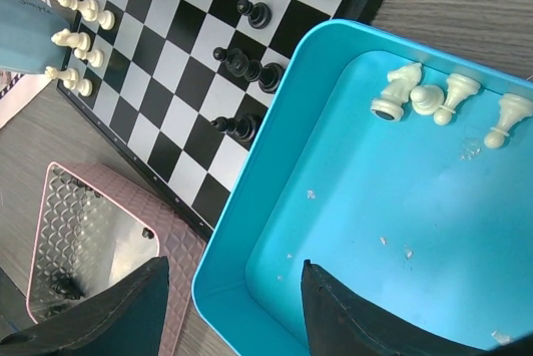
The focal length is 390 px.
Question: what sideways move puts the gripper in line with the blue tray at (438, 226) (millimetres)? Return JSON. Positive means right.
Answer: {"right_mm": 109}

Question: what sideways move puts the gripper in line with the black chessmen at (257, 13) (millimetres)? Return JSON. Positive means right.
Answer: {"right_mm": 13}

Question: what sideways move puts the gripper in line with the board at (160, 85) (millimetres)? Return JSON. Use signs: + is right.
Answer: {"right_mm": -63}

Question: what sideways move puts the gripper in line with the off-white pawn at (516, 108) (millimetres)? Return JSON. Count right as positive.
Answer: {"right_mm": 128}

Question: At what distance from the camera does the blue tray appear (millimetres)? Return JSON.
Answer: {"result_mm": 211}

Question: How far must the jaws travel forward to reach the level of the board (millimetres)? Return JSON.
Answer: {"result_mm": 204}

